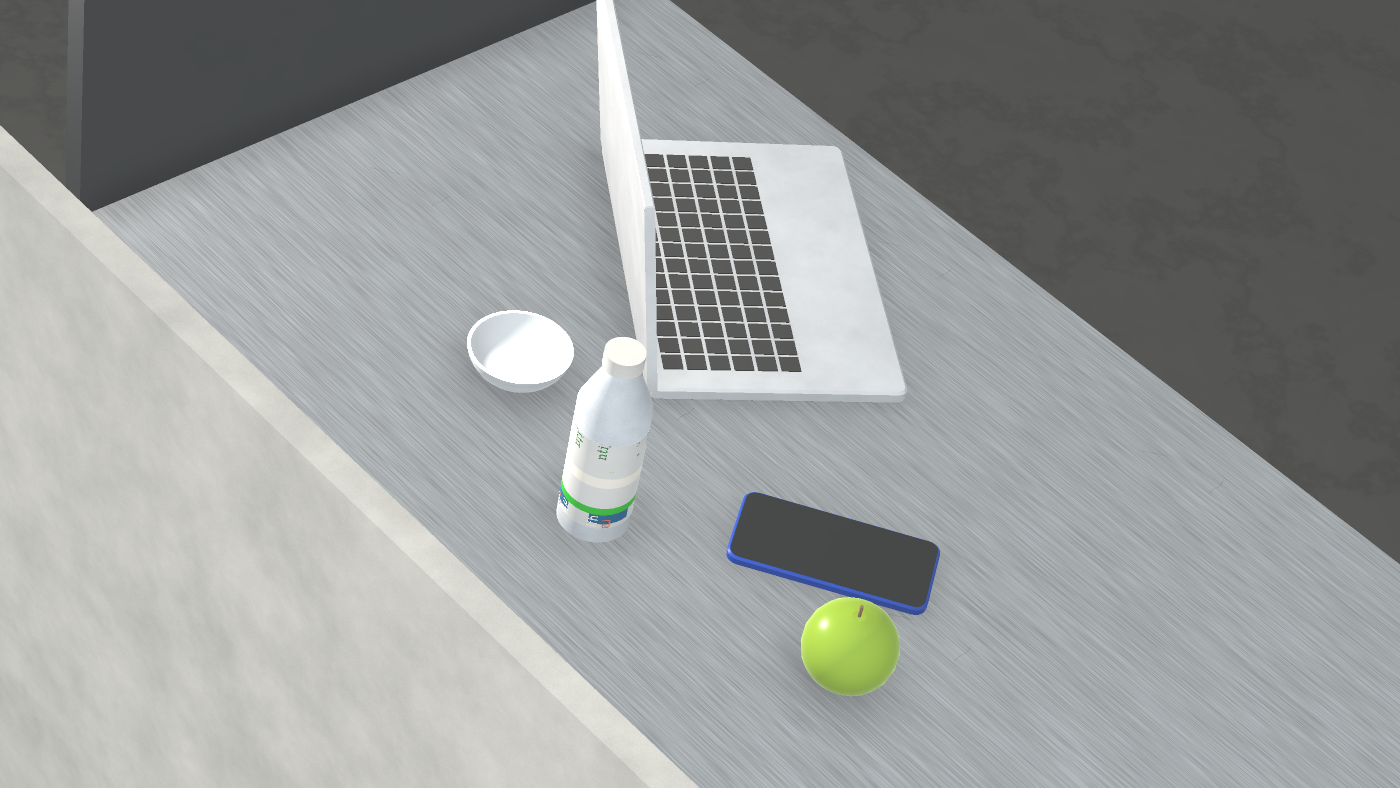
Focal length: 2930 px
<question>If you stretched a string from the laptop at x=741, y=261 straight to the bottle at x=607, y=446, how long would it be? A rough figure will do.</question>
<answer>0.4 meters</answer>
<question>Measure the straight-line distance from the phone at x=834, y=553 to the surface at x=648, y=333. A rough figure will do.</question>
<answer>0.2 meters</answer>
<question>i need the depth for the phone at x=834, y=553
A rough figure will do.</question>
<answer>2.2 meters</answer>
<question>Please estimate how far the surface at x=1338, y=487 lies from the bowl at x=519, y=350. A rough figure will do.</question>
<answer>1.4 meters</answer>
<question>Distance, the surface at x=680, y=239 to the surface at x=443, y=756? A rough figure will do.</question>
<answer>0.9 meters</answer>
<question>Check if the surface at x=1319, y=110 is closer to camera than the laptop at x=741, y=261. Write 1 for yes and 0 for no.</question>
<answer>0</answer>
<question>Roughly how far is the surface at x=737, y=197 from the surface at x=1319, y=110 in the actual scene? A rough figure will do.</question>
<answer>1.7 meters</answer>
<question>Give the depth of the bowl at x=519, y=350 relative to the camera. A rough figure will do.</question>
<answer>2.3 meters</answer>
